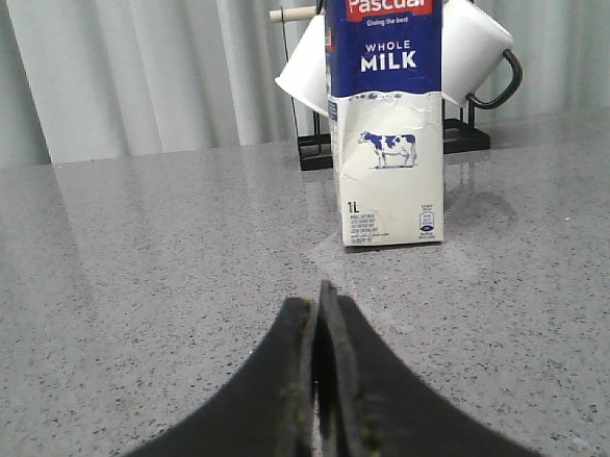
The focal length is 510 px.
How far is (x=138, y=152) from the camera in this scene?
0.80 m

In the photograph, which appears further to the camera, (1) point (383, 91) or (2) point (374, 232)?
(2) point (374, 232)

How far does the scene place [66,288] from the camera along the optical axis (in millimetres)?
380

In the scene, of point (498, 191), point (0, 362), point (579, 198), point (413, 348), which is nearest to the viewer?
point (413, 348)

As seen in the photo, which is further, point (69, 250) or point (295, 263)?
point (69, 250)

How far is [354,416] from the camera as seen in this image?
0.07 meters

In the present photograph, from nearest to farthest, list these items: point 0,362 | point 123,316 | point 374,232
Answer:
point 0,362 < point 123,316 < point 374,232

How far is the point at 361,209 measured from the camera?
1.190ft

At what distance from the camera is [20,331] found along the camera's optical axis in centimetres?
32.9

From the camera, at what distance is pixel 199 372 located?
0.27m

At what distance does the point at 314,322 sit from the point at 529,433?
0.470 feet

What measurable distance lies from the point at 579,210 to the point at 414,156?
0.15m

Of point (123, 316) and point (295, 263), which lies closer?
point (123, 316)

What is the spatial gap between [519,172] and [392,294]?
26.8 cm

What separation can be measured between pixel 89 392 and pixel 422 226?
0.23 metres

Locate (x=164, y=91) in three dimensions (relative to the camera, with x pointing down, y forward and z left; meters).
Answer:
(-0.202, 0.753, 0.206)

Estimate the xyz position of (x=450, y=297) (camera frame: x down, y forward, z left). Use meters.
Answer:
(0.041, 0.304, -0.086)

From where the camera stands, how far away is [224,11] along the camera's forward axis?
0.71m

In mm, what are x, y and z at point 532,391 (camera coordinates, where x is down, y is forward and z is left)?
(71, 224, -99)

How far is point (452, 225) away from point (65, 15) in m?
0.62

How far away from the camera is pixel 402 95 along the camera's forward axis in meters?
0.33

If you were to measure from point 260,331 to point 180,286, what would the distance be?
0.299ft

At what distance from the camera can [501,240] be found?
1.203 feet
